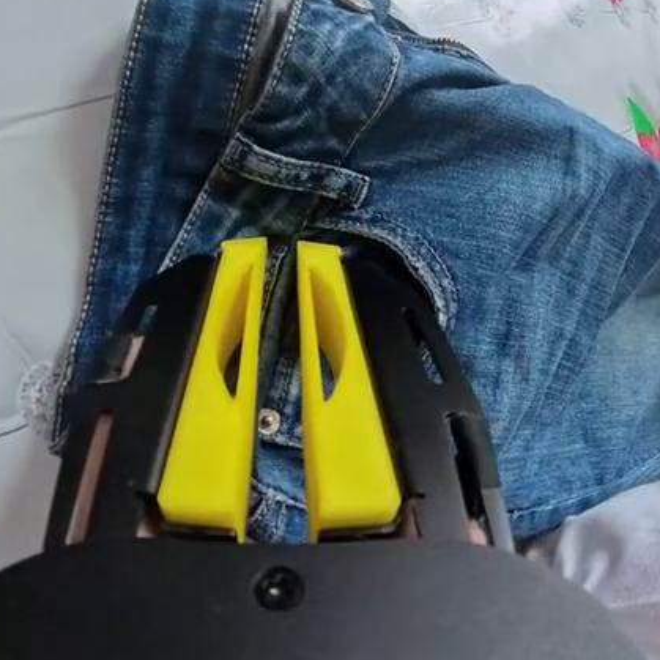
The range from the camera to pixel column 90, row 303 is 16.9cm.
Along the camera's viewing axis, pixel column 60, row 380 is 16.9cm out.
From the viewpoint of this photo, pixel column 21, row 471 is 16.2cm away.
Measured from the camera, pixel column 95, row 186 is 17.0cm away.
